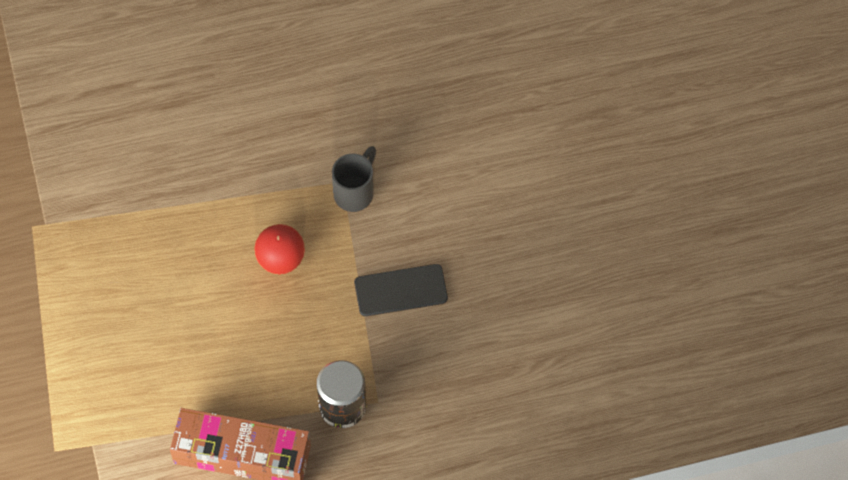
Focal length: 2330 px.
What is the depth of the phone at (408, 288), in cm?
373.3
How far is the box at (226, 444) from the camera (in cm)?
358.1
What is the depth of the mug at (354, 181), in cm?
381.6
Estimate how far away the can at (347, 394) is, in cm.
356.9
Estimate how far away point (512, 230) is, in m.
3.796
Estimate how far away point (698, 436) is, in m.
3.649
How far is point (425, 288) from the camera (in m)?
3.743
